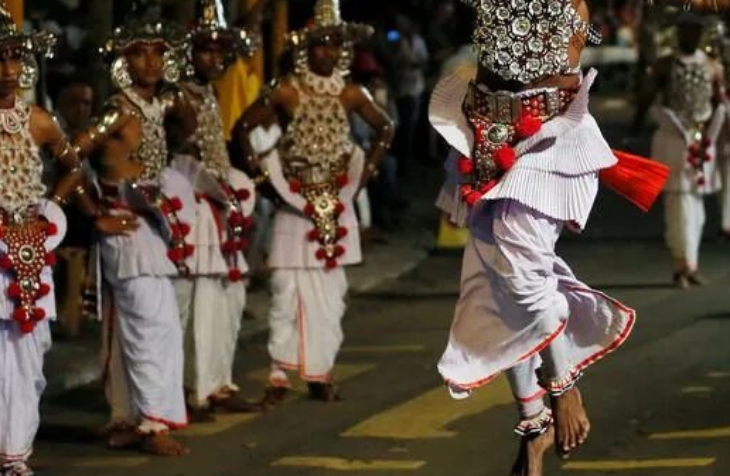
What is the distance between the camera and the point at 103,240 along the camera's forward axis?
12985mm

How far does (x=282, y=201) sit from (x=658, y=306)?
5.01 m

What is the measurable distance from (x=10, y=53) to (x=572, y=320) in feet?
9.87

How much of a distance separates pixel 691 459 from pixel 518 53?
124 inches

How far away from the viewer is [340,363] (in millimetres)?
16321

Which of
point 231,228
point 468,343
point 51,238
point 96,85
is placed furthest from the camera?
point 96,85

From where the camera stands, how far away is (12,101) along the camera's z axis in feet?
37.2

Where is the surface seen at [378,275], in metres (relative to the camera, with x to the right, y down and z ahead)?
(0.12, 0.33, 21.54)

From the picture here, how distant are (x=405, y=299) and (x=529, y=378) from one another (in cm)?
1037

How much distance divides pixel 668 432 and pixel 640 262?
943 centimetres

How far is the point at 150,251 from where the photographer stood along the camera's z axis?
1297cm

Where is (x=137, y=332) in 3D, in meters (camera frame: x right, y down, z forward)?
(-1.19, 0.49, 12.95)

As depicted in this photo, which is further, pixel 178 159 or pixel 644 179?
pixel 178 159

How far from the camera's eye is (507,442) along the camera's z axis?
41.7 feet

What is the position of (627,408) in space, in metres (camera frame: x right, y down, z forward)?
(1.47, 0.96, 13.76)

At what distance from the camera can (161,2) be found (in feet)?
69.3

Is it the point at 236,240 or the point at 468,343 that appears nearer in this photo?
the point at 468,343

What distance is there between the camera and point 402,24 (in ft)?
97.1

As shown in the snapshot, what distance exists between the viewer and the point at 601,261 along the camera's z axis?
881 inches

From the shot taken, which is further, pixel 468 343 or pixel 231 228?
pixel 231 228

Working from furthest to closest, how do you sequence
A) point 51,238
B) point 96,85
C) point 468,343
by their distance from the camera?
point 96,85, point 51,238, point 468,343

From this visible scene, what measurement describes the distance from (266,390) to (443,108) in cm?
516

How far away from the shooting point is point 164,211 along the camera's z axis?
13083 millimetres
